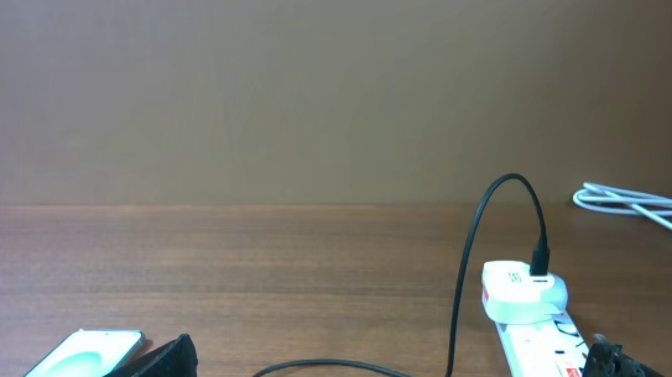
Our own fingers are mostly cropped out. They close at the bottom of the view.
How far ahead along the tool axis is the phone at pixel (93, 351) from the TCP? About 18.8 centimetres along the axis.
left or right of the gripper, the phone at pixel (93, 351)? Left, as far as I can tell.
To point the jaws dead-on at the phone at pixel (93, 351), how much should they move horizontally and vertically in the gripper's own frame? Go 25.6 centimetres to the left and 17.8 centimetres down.
